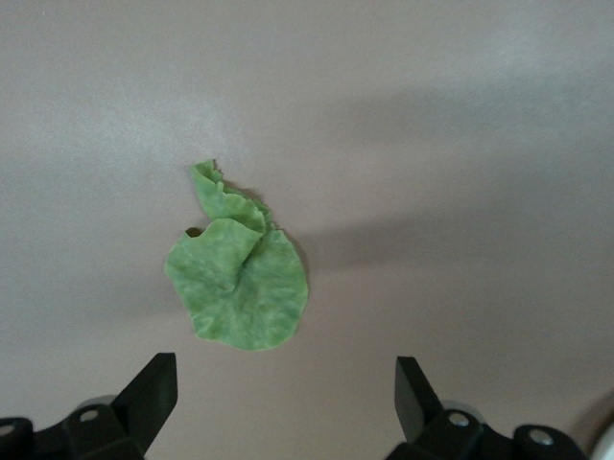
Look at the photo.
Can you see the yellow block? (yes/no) no
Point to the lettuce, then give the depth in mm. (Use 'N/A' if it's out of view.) <238, 280>, 279 mm
